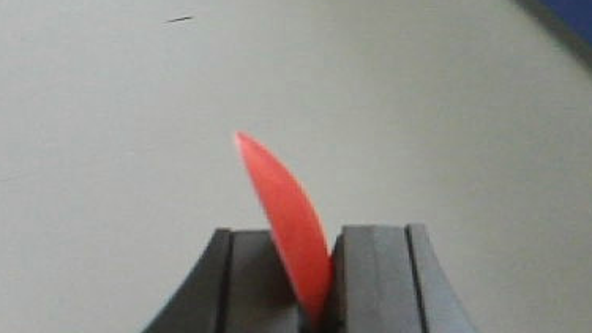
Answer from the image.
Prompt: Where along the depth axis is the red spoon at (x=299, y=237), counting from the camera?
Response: 0.105 m

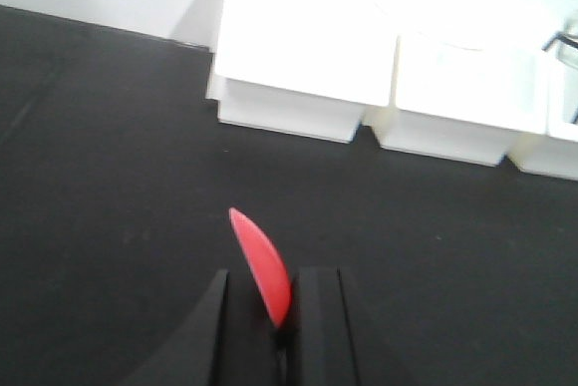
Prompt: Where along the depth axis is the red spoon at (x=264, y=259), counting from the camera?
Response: 0.105 m

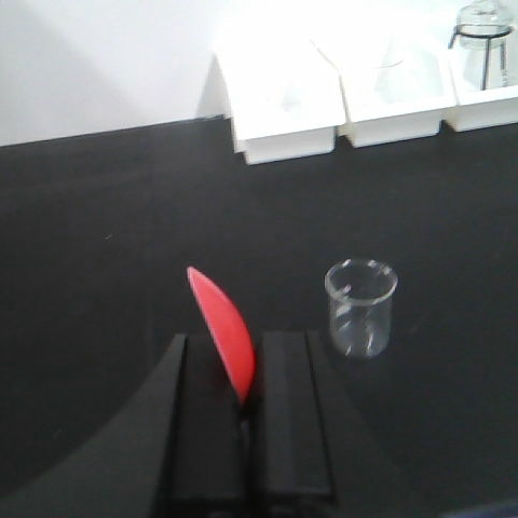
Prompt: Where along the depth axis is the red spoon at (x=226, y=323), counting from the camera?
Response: 0.106 m

